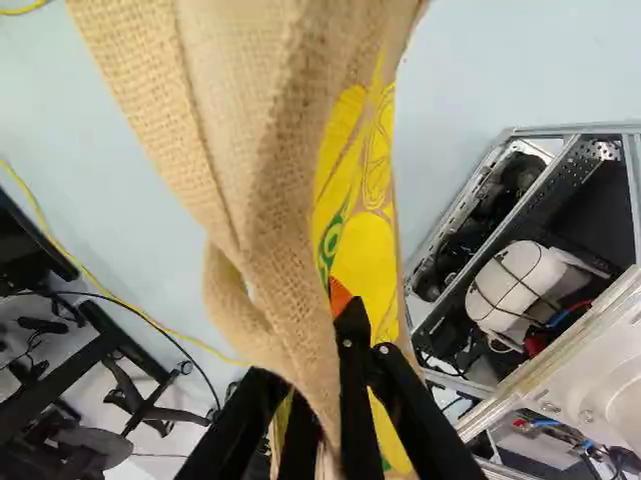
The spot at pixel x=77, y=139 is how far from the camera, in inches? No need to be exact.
32in
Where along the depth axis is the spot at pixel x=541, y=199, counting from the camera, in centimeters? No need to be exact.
43cm
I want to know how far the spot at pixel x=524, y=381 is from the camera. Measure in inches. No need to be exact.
11in
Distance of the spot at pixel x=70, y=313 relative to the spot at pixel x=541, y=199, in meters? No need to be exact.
1.92m
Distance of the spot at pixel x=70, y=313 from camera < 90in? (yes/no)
Yes
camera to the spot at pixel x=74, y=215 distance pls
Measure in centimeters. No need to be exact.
93cm
